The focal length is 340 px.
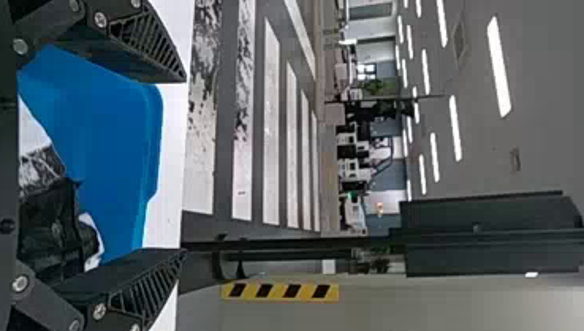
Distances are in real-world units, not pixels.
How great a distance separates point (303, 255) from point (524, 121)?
3.01m

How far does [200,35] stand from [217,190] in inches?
41.16

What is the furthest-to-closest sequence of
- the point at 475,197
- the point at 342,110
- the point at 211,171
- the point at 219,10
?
the point at 342,110
the point at 219,10
the point at 211,171
the point at 475,197

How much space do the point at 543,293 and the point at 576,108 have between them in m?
1.74

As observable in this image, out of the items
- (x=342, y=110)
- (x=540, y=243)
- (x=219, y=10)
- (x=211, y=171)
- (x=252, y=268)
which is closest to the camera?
(x=540, y=243)

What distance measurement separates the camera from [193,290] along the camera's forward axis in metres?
2.03

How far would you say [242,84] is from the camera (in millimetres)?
3009

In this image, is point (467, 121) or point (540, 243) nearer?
point (540, 243)

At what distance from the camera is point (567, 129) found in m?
2.86

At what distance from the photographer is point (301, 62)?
5.70m

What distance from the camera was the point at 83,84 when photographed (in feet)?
1.12

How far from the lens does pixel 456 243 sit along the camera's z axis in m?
1.40

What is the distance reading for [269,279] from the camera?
2472 mm

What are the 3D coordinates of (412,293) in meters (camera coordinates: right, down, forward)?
(0.736, 0.784, 2.068)

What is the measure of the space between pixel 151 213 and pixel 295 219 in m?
4.25

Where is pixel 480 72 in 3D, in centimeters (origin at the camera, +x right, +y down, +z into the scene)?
(276.6, -137.4, 489.9)

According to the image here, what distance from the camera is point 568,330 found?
183.1cm

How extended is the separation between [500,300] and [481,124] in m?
3.66

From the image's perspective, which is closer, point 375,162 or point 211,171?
point 211,171

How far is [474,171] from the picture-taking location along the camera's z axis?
209.45 inches

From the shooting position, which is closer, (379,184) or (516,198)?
(516,198)

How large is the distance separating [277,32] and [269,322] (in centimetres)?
333.7

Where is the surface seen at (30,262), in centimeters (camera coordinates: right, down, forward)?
(-18.0, 6.7, 24.3)
